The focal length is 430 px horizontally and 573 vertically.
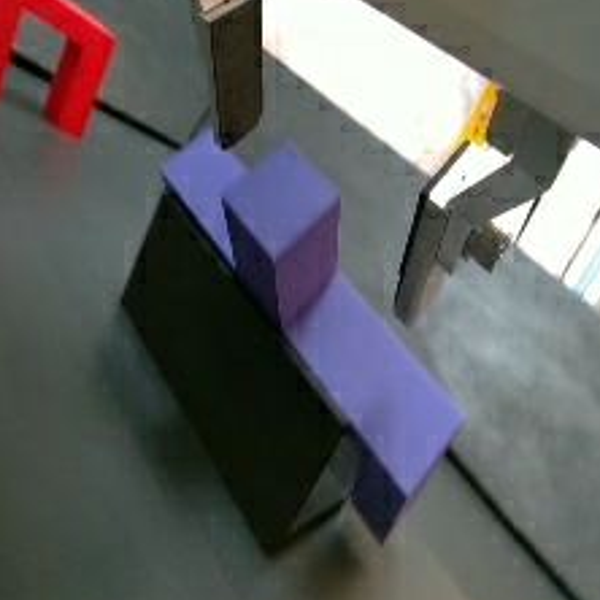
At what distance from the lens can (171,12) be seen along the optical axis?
512mm

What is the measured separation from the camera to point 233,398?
0.547ft

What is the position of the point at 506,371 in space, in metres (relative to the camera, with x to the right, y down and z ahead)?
(0.181, 0.047, 0.375)

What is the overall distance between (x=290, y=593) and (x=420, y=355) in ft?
0.87

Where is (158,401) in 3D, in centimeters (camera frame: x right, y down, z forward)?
(-5.9, 3.2, 17.5)

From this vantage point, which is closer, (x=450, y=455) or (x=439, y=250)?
(x=439, y=250)

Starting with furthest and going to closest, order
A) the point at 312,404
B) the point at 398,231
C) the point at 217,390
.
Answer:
1. the point at 398,231
2. the point at 217,390
3. the point at 312,404

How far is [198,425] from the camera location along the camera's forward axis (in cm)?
17.5

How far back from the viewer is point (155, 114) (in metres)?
0.49

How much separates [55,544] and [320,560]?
9.8 cm

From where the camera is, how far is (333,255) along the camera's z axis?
6.37 inches

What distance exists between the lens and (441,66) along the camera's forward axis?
705 mm

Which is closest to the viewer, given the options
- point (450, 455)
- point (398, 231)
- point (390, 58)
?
point (450, 455)

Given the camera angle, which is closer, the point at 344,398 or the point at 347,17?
the point at 344,398

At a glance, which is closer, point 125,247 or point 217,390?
point 217,390

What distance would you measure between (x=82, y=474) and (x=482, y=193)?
12.7cm

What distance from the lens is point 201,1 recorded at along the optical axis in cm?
13.1

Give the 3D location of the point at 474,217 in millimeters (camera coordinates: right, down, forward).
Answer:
(41, -14, 99)

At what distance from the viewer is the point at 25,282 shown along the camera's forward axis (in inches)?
6.83

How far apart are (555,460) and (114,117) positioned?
48.7 centimetres

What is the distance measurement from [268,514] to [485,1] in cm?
13.5

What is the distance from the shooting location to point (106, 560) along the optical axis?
115 millimetres

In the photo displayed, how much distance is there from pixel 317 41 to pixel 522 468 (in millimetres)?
657
